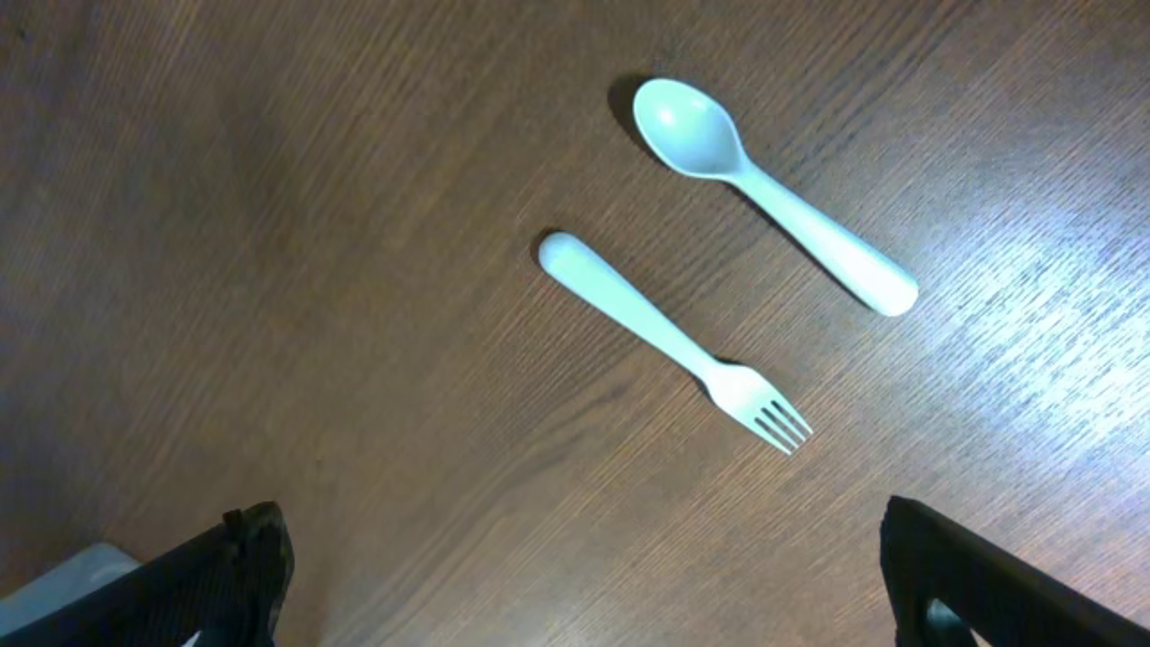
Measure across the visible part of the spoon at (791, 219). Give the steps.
Actual span ≈ 16.0 cm
Endpoints: (639, 89), (901, 313)
Span in pixels = √((901 − 639)² + (313 − 89)²) = 345 px
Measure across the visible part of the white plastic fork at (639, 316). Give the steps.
Actual span ≈ 16.8 cm
Endpoints: (542, 243), (803, 439)
Span in pixels = √((803 − 542)² + (439 − 243)²) = 326 px
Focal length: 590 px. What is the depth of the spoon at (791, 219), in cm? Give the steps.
Distance from the camera = focal length × actual span / span in pixels = 590 × 16.0 / 345 = 27.4 cm
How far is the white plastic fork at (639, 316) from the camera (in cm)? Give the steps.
Distance from the camera = focal length × actual span / span in pixels = 590 × 16.8 / 326 = 30.4 cm
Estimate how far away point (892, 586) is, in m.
0.092
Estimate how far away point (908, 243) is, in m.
0.272
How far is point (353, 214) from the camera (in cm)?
29.5
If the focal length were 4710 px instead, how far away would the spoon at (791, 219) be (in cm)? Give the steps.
Distance from the camera = focal length × actual span / span in pixels = 4710 × 16.0 / 345 = 218.4 cm
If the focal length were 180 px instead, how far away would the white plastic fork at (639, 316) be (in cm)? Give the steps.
Distance from the camera = focal length × actual span / span in pixels = 180 × 16.8 / 326 = 9.3 cm
